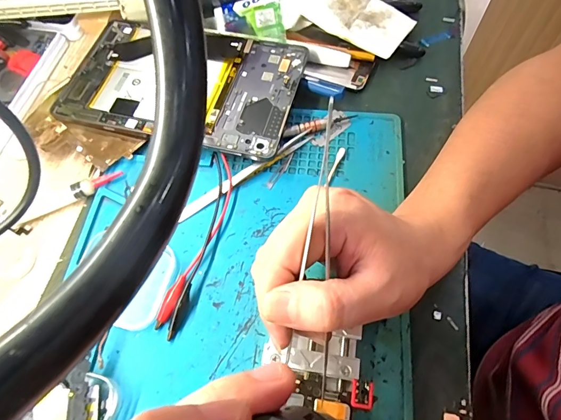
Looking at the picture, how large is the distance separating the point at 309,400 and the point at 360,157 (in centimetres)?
19.2

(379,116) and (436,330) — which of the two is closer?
(436,330)

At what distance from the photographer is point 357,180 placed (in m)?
0.31

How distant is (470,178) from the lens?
24.4 cm

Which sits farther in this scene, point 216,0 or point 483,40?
point 483,40

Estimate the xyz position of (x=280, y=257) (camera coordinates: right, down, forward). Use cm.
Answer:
(0.0, 2.2, 17.7)

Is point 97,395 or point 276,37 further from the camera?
point 276,37

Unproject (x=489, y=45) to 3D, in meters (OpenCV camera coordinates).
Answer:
(0.757, -0.595, 1.362)

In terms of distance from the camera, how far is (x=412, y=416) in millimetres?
232

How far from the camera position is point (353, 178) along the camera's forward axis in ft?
1.01

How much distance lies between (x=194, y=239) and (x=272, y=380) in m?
0.19

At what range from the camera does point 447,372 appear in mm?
245

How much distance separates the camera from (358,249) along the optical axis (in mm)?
184

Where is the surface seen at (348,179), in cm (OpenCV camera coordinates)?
(5.6, -2.5, 30.9)

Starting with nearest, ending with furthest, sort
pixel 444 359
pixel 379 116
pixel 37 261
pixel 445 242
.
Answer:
pixel 445 242, pixel 444 359, pixel 37 261, pixel 379 116

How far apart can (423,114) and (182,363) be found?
28.4 centimetres

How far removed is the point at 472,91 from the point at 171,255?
152.5cm

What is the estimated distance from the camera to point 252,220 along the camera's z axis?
0.30 metres

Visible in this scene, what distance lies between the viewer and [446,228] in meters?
0.23

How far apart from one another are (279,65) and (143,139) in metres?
0.14

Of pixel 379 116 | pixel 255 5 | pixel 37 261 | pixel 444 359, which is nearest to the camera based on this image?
pixel 444 359

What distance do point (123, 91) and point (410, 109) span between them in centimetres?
25.9

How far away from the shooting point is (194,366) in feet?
0.82
